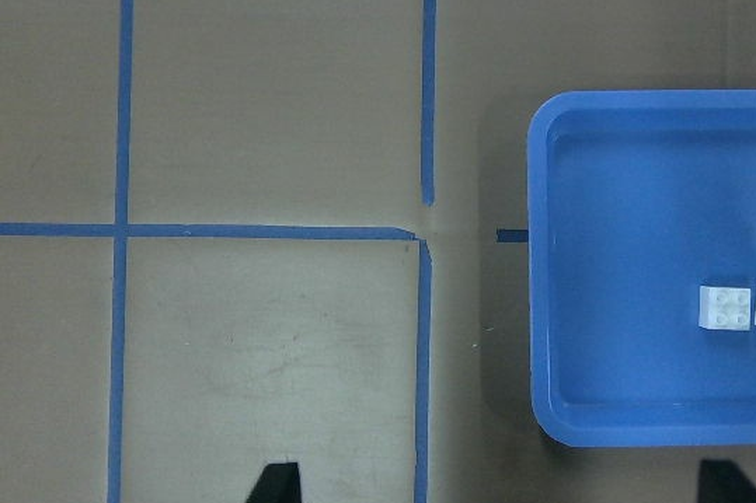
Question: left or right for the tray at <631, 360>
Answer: right

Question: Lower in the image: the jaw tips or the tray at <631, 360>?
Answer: the jaw tips

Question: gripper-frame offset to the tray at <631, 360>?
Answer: 5.1 in right, 3.1 in down and 13.7 in forward

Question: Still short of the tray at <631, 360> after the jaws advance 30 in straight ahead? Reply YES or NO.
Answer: NO

